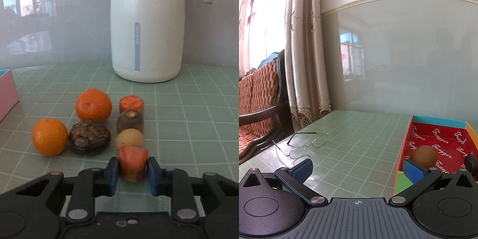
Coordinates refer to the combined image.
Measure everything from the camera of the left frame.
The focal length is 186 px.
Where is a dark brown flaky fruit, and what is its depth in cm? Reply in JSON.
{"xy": [89, 137], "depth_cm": 17.0}
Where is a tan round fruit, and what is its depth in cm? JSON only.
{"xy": [129, 139], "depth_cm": 16.3}
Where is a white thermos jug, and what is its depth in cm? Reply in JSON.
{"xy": [147, 21], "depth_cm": 24.1}
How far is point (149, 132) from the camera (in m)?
0.208
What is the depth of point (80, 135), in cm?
17.0
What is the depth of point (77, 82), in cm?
31.2
